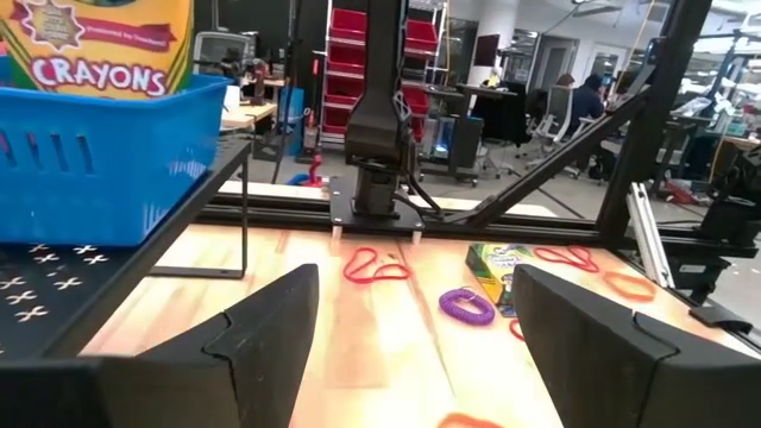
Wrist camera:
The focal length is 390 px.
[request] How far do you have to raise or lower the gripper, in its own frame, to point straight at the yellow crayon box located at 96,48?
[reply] up by 7.0cm
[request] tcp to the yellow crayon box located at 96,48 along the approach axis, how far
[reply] 11.2cm
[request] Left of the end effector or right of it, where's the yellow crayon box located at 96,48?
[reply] left
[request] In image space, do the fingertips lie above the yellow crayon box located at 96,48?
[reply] no
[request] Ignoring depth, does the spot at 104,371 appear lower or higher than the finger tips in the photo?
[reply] lower
